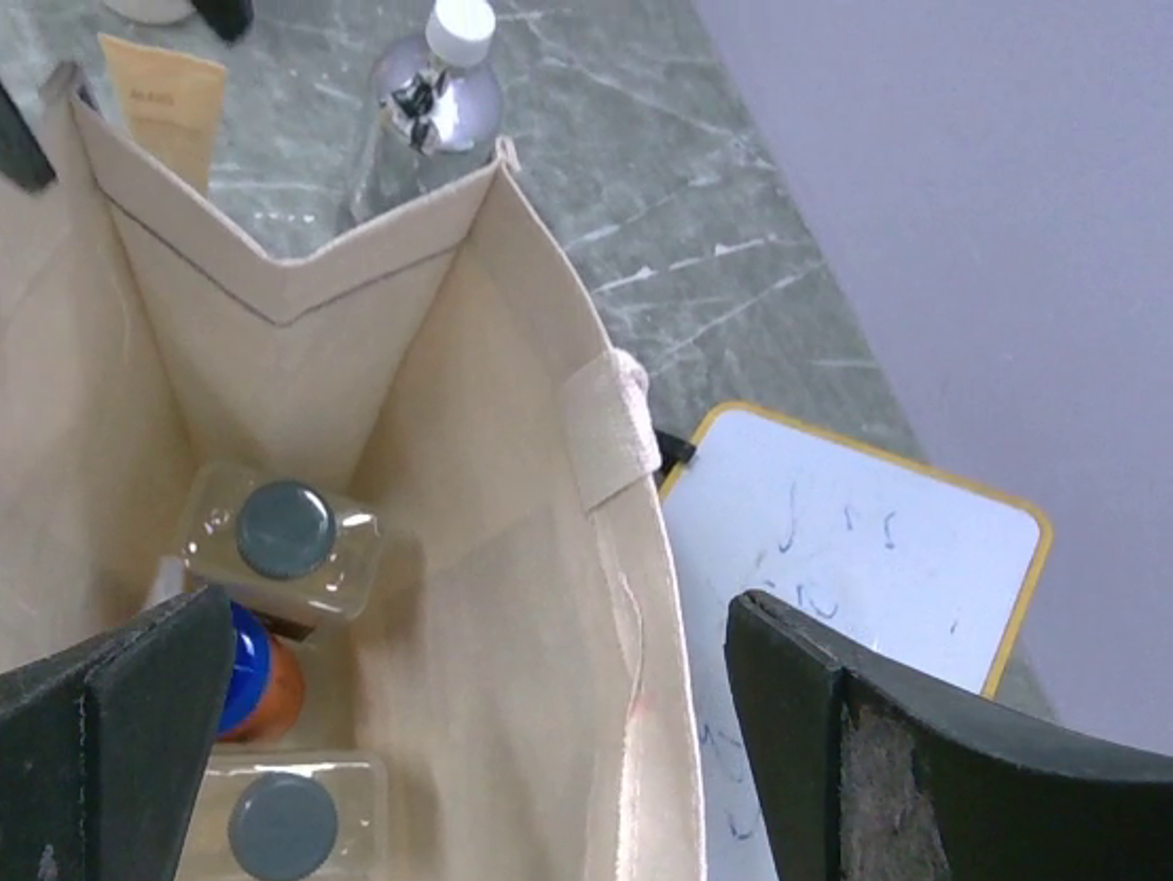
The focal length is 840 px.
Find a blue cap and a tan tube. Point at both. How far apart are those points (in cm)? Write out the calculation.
Blue cap: pixel (286, 820), depth ~ 27.5 cm
Tan tube: pixel (168, 90), depth ~ 38.4 cm
Difference in the image plane ~ 30.9 cm
Depth difference = 38.4 - 27.5 = 10.9 cm
Total distance = sqrt(difference in the image plane**2 + depth difference**2) = sqrt(30.9**2 + 10.9**2) = 32.8 cm
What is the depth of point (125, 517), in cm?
31.6
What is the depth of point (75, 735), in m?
0.092
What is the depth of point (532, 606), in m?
0.283
